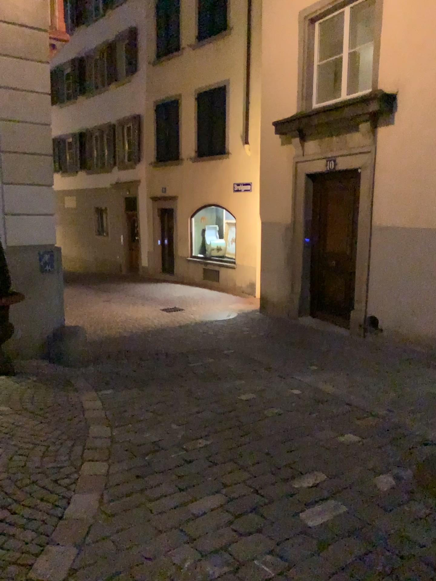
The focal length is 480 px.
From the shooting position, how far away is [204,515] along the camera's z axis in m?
2.39

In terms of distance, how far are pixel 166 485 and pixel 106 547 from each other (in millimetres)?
584

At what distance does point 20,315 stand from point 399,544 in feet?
12.8

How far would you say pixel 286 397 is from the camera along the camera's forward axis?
4191 millimetres

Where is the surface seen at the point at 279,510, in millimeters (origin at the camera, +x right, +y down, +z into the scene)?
(312, 1137, 2418)

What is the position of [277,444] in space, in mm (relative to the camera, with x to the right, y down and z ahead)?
(400, 1074, 3219)

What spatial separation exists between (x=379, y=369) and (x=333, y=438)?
1841mm

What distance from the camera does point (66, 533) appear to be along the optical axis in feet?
7.30

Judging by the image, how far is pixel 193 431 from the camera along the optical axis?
3.48 meters

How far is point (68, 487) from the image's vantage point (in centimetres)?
262

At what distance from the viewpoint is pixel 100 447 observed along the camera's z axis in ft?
10.4

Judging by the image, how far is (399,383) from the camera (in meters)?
4.53

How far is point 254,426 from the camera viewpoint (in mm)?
3553

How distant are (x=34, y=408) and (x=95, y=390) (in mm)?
684

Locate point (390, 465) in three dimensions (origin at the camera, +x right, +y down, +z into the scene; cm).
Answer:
(105, 110, 293)

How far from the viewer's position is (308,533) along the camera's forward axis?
2.23m
